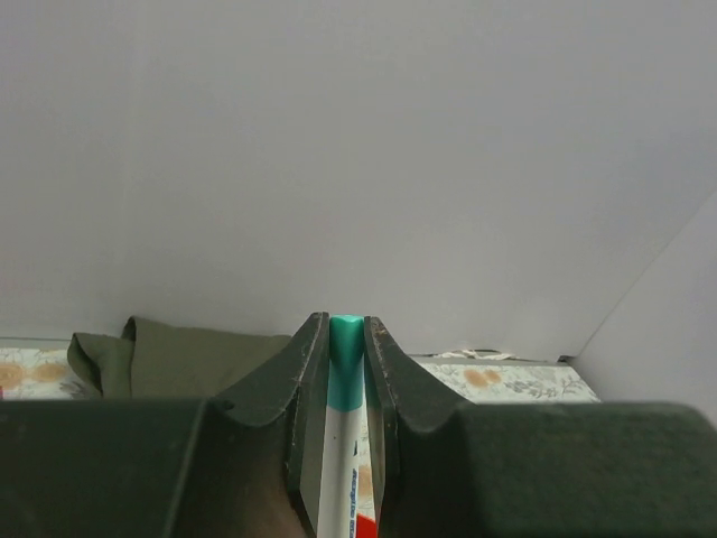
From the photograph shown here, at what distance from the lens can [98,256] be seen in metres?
0.475

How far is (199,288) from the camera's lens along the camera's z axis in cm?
53.7

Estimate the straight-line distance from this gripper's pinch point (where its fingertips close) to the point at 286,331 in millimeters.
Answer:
480

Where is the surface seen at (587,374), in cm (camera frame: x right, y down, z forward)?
(46.1, 19.7, 84.4)

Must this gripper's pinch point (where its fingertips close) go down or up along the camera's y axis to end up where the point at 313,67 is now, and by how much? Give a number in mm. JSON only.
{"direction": "up", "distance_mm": 217}

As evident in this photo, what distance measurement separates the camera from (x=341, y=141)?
0.480 metres

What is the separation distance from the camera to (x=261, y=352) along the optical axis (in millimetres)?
546

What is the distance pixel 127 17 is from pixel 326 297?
380 mm

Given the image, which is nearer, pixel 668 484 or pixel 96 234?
pixel 668 484

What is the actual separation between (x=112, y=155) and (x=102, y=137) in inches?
0.73

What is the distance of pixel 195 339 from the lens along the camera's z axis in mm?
529

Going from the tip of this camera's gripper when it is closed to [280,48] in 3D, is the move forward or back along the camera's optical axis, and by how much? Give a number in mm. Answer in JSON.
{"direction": "forward", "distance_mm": 258}

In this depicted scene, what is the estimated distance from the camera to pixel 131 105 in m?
0.401

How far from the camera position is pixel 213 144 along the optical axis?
44.2 centimetres

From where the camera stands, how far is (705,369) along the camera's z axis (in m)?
0.670

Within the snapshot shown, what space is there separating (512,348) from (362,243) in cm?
40.6

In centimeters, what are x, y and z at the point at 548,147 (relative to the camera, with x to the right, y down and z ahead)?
(25.6, -16.2, 56.2)

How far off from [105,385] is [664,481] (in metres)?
0.472

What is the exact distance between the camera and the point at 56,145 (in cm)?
40.1

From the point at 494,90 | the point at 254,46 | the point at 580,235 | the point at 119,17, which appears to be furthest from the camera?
the point at 580,235

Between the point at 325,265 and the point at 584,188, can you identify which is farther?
the point at 584,188

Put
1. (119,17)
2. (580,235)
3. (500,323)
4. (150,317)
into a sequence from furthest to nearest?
(500,323), (580,235), (150,317), (119,17)

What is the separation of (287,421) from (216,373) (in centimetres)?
45.5

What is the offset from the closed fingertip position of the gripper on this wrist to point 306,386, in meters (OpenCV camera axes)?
(-0.007, 0.004, -0.063)

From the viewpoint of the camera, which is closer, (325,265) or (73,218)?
(73,218)

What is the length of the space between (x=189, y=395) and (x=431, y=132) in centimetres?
39.1

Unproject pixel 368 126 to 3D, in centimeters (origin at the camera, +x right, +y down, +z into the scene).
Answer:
(2.0, -16.0, 47.8)
